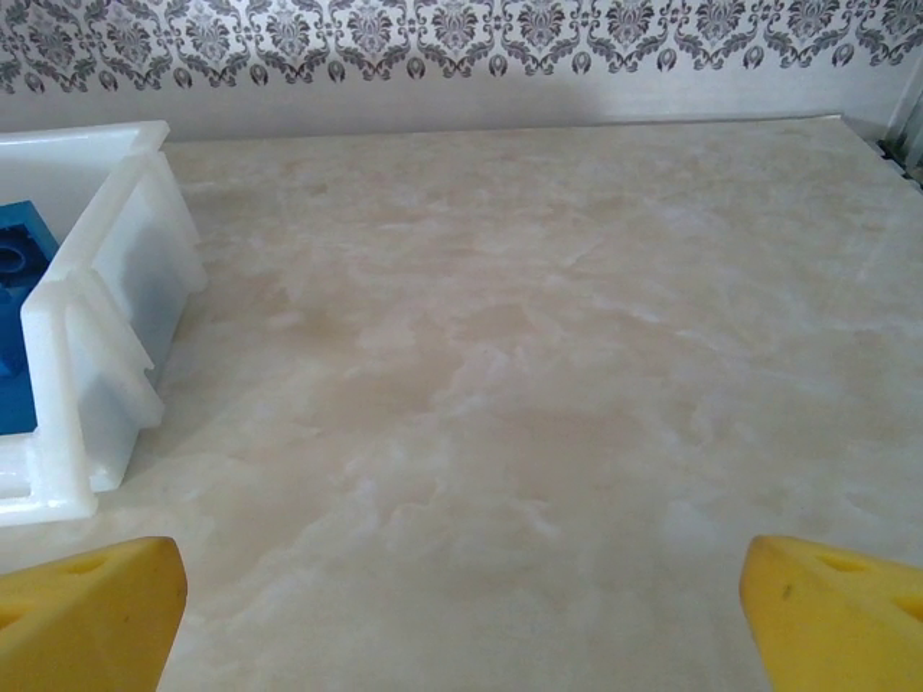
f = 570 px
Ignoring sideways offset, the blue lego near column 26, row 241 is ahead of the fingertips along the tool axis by 6.5in.
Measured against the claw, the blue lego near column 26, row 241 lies left.
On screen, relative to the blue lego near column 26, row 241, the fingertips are lower.
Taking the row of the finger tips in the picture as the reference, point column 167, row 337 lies above it.
